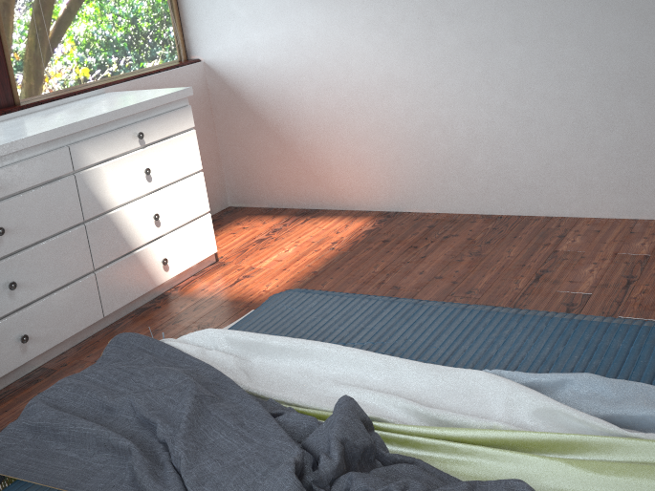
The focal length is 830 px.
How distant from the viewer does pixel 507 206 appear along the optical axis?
13.7ft

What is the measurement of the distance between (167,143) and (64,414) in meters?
2.02

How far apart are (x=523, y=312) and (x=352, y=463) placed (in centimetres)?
98

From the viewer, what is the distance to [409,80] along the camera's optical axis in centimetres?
419

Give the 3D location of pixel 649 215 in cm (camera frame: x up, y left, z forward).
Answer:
(14, -147, 381)

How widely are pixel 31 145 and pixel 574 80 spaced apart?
237cm

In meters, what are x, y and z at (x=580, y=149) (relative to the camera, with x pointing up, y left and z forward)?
(0.45, -1.18, 3.86)

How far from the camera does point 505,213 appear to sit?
4189 mm

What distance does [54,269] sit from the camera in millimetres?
3351

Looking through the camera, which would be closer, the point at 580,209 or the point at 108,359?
the point at 108,359

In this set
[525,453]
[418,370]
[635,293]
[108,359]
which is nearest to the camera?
[525,453]

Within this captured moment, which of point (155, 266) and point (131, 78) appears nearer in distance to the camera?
point (155, 266)

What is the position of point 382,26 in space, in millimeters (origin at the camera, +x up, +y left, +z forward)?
(1117, -284, 4159)

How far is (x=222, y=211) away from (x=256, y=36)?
3.59 feet

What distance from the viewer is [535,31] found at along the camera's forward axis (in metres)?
3.76

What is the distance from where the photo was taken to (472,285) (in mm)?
3447

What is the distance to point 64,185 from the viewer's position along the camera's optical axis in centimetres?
335

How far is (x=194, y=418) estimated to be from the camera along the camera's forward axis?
1.86m

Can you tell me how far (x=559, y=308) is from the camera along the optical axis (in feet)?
10.3

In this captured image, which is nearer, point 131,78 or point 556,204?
point 556,204

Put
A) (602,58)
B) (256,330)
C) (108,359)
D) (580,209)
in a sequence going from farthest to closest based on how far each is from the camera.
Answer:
(580,209) > (602,58) > (256,330) > (108,359)

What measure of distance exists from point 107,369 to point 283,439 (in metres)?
0.69

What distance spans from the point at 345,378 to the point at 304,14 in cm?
272
